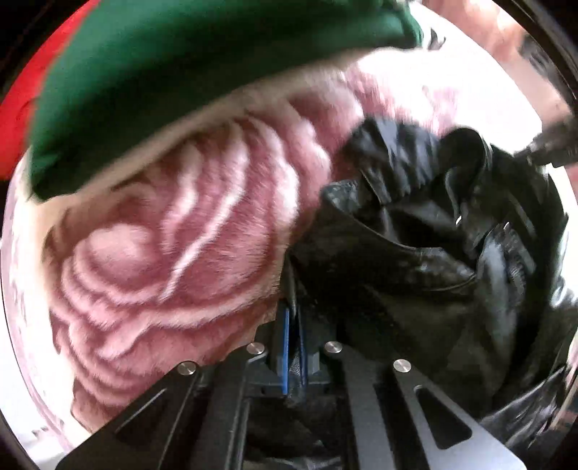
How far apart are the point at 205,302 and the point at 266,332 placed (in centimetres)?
6.9

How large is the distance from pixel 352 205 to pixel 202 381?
4.93 inches

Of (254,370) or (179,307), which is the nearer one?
(254,370)

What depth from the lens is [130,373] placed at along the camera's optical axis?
0.134 m

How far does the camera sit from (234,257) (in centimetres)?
14.5

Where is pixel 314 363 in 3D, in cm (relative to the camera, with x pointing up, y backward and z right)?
(-4.1, -6.9, 0.9)

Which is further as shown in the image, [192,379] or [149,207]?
[149,207]

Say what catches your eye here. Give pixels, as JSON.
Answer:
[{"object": "green garment", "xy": [181, 72]}, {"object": "flowered blanket", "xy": [163, 253]}, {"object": "black jacket", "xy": [415, 260]}]

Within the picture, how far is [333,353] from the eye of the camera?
72mm

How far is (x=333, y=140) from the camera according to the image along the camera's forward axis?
0.516 feet

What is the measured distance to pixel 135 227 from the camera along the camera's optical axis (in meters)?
0.151

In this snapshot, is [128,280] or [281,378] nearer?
[281,378]

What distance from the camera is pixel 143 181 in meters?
0.156

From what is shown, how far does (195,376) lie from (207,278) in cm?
8.8

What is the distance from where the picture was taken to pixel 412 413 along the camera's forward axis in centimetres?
4.1

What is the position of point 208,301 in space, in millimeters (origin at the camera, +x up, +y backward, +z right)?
(-39, -141, -55)

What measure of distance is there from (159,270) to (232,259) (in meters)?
0.060

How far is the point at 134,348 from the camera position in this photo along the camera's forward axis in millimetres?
139
